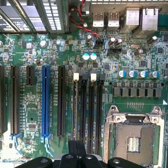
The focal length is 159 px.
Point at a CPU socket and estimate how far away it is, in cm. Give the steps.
Location: (134, 138)
Edge pixels: (104, 136), (163, 139)
Apparent size = √((163 - 104)² + (139 - 136)²) = 59 px
Physical size ≈ 7.6 cm
Distance = focal length · physical size / apparent size = 159 · 7.6 / 59 = 20.5 cm
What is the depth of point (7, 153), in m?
0.216
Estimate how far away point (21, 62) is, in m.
0.209
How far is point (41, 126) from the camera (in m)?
0.212
